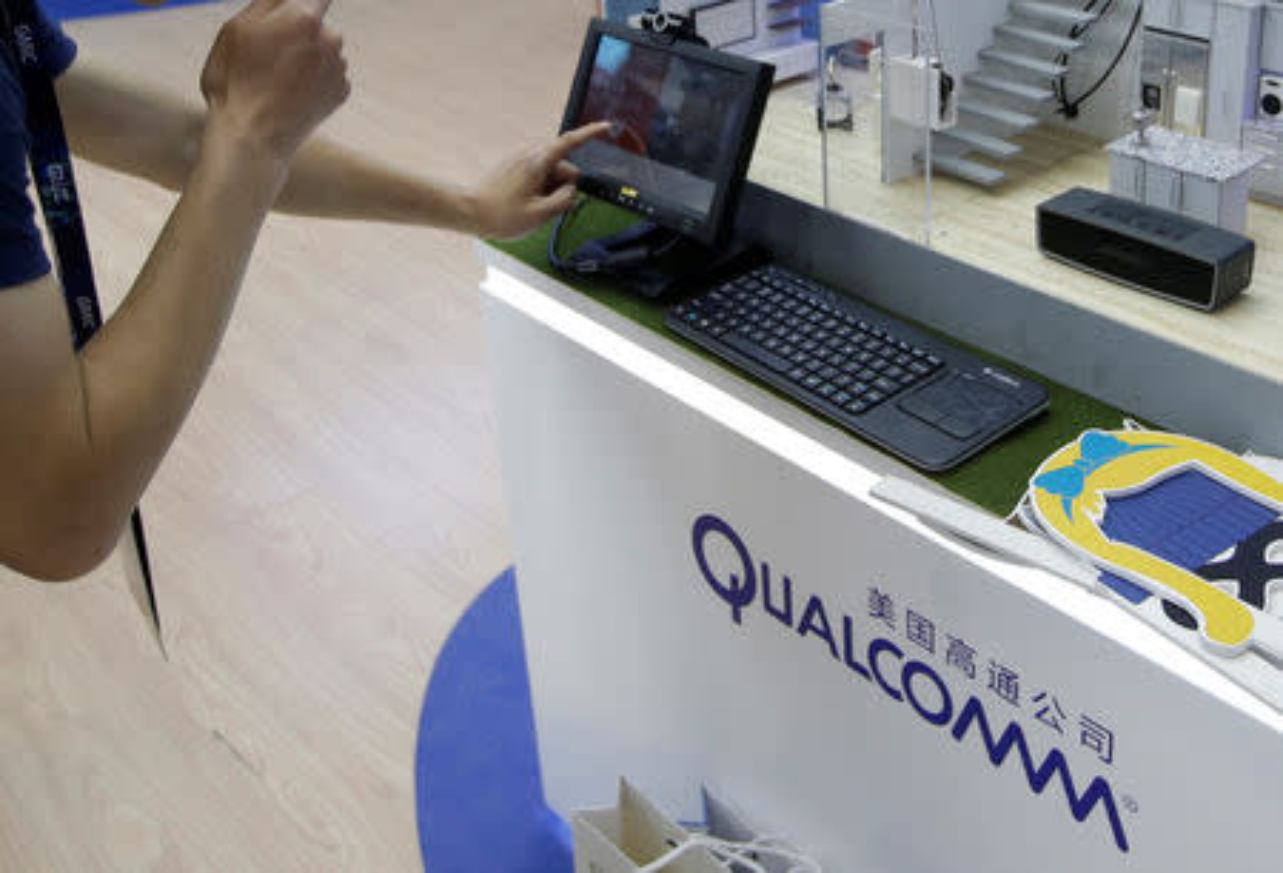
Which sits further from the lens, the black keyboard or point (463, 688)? Of point (463, 688) and the black keyboard, the one farther from the camera is point (463, 688).
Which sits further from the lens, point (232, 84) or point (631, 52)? Of point (631, 52) and point (232, 84), the one farther from the camera is point (631, 52).
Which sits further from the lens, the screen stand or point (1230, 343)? Of point (1230, 343) and the screen stand, the one farther from the camera is the screen stand.
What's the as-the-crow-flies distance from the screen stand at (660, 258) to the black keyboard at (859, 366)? The distance separating the screen stand at (660, 258) and the black keyboard at (859, 366) is roughly 0.3 metres.
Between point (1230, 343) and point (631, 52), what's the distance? The actual distance between point (1230, 343) and point (631, 52) is close to 0.7 metres.
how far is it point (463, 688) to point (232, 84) In the real scene, point (463, 688) and point (232, 84) are separated by 1.5 metres, point to point.
